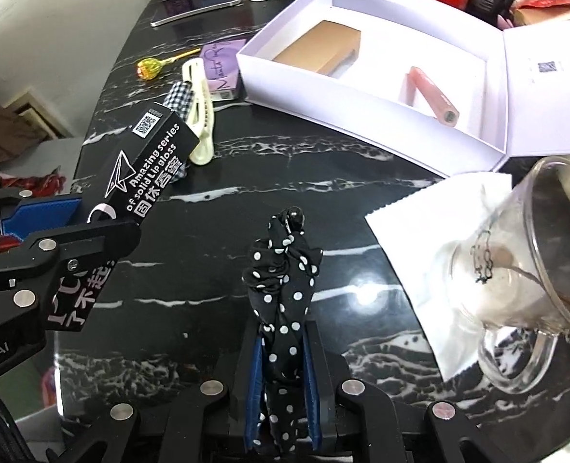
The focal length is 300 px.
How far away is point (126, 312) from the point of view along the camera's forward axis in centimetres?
20.4

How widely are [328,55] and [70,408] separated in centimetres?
38.5

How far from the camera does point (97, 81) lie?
0.588 metres

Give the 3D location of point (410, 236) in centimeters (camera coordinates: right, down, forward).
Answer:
(9.1, 0.3, 20.3)

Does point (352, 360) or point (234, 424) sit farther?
point (352, 360)

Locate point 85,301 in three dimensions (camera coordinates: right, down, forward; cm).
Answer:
(-9.4, 3.1, 11.4)

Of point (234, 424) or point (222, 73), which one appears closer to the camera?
point (234, 424)

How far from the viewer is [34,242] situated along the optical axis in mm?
75

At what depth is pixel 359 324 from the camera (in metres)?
0.188

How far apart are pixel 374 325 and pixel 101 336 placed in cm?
21.3

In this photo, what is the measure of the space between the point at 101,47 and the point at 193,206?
2.005ft

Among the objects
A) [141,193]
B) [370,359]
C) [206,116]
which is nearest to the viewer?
[141,193]

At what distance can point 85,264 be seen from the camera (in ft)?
0.301

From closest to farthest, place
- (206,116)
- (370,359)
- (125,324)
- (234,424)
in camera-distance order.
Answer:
(234,424) < (370,359) < (125,324) < (206,116)

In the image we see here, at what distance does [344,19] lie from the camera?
0.985 feet

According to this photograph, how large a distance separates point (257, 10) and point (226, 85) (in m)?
0.187

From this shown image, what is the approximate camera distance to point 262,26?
0.312 metres

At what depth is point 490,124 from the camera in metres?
0.209

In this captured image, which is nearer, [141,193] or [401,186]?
[141,193]

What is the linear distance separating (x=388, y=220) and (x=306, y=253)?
12.3cm

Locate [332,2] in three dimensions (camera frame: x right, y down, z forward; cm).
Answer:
(6.4, -30.9, 30.8)

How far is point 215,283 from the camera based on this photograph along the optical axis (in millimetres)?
206

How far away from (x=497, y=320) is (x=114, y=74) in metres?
0.479
